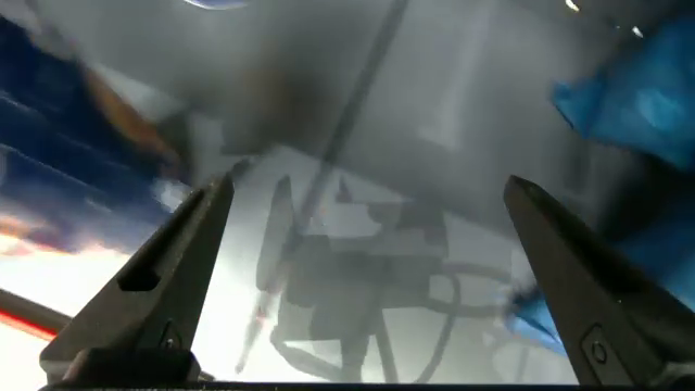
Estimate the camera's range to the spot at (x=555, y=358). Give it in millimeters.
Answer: That's 207 mm.
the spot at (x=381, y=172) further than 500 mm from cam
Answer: no
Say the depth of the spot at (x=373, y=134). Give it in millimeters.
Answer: 238 mm or so.
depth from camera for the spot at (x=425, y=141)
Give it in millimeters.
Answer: It's about 241 mm away.
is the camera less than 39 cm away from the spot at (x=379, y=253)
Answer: yes
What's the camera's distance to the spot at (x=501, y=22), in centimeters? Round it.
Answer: About 27 cm.
